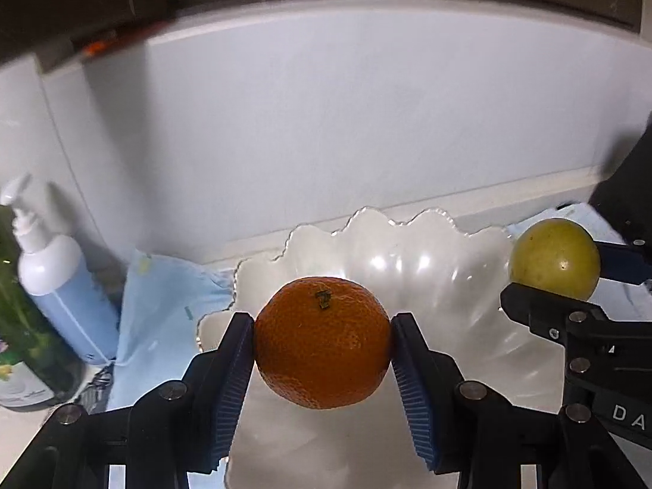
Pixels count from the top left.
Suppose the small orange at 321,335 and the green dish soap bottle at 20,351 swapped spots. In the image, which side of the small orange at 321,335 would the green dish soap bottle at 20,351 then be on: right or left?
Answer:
right
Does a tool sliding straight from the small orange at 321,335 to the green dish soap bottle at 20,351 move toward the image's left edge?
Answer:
yes
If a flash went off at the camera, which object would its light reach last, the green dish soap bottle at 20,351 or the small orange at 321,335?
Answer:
the green dish soap bottle
